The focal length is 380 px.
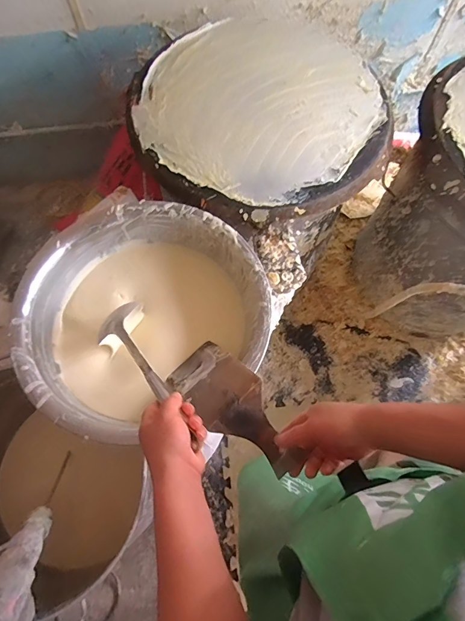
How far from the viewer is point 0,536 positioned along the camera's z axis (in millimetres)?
1030

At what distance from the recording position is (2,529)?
1045mm

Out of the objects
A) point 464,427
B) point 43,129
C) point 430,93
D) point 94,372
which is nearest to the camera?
point 464,427

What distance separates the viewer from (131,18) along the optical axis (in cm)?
115.8

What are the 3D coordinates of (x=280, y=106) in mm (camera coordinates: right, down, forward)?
(112, -478, 881)

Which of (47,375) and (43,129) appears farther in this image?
(43,129)

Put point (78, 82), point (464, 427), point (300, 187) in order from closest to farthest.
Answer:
point (464, 427)
point (300, 187)
point (78, 82)

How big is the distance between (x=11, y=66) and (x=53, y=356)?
1.11 meters

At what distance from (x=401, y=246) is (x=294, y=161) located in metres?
0.53

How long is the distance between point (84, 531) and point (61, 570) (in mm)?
106

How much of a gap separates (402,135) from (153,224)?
1551 millimetres

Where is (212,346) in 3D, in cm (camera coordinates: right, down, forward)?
(-3.8, 6.9, 72.8)

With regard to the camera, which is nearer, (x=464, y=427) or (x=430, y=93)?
(x=464, y=427)

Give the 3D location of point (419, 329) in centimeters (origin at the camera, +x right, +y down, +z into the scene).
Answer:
(71.4, 7.2, 143.6)

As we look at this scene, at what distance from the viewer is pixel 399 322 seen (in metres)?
1.44

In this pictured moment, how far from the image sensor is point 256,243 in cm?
86.9

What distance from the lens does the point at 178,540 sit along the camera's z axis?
1.233 feet

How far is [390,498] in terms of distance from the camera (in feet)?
1.16

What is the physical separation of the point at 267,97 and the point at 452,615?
3.157ft

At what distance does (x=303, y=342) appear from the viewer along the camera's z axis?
1.49 metres

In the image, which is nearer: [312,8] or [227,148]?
[227,148]

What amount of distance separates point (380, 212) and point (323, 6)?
673mm

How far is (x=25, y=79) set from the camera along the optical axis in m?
1.30
